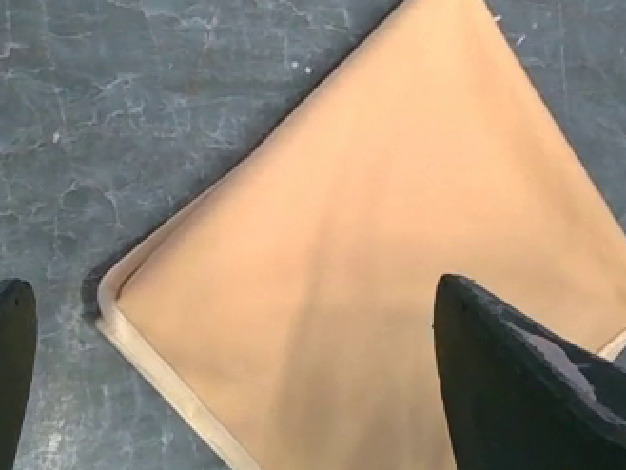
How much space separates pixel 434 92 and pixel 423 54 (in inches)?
0.79

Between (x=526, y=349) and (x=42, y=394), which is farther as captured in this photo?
(x=42, y=394)

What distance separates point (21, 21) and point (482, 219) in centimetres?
24.8

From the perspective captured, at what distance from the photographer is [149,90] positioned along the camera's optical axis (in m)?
0.34

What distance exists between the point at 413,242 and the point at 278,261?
77 mm

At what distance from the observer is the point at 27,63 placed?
1.013 feet

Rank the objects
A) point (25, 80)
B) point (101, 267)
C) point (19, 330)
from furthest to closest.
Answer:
point (101, 267), point (25, 80), point (19, 330)

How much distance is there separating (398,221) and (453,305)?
0.27 meters

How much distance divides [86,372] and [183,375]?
1.68 inches

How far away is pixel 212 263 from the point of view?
0.36 m

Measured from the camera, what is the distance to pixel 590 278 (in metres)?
0.47

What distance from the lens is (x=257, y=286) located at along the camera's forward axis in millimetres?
369

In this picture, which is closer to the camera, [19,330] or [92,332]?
[19,330]

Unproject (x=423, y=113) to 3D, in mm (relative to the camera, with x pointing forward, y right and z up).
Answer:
(407, 53, 60)

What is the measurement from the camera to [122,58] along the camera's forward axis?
12.96 inches

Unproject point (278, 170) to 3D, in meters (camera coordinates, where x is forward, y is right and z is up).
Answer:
(0.370, -0.016, 0.029)

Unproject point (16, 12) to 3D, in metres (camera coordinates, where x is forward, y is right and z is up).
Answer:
(0.305, -0.115, 0.086)

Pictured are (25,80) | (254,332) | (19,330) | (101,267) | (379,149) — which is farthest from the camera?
(379,149)

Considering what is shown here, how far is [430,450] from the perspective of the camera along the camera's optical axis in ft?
1.42

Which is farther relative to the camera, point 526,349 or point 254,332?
point 254,332

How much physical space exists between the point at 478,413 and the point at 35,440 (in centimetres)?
24.4

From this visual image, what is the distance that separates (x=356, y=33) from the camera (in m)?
0.39

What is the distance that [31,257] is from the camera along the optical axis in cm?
31.5
